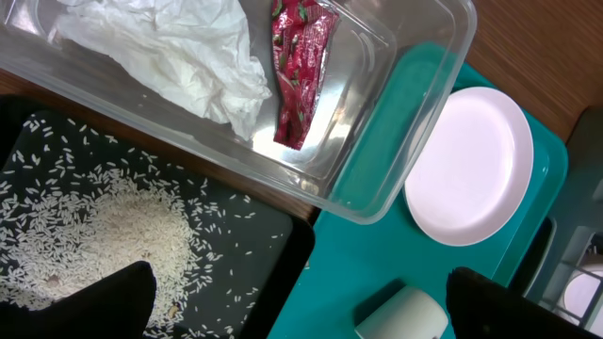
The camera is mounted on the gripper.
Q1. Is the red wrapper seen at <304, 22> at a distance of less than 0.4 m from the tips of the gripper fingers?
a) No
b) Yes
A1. b) Yes

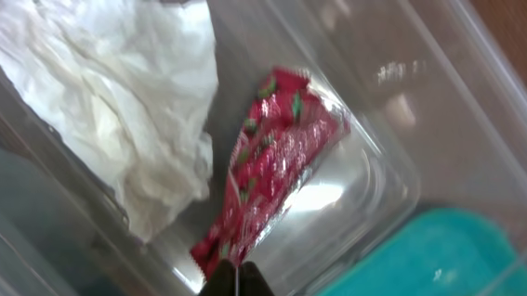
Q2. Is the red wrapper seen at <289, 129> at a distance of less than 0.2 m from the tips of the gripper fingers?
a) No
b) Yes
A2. b) Yes

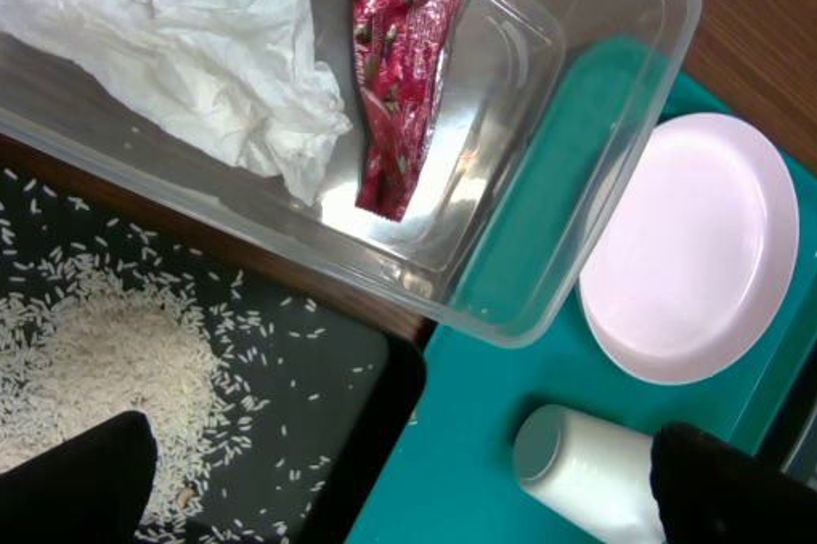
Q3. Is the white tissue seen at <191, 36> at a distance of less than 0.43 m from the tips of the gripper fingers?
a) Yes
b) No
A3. a) Yes

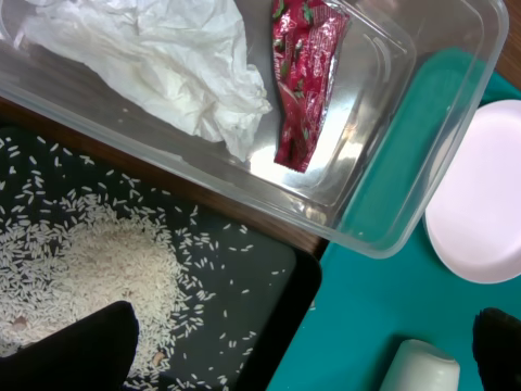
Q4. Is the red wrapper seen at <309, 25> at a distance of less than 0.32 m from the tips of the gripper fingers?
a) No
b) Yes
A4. b) Yes

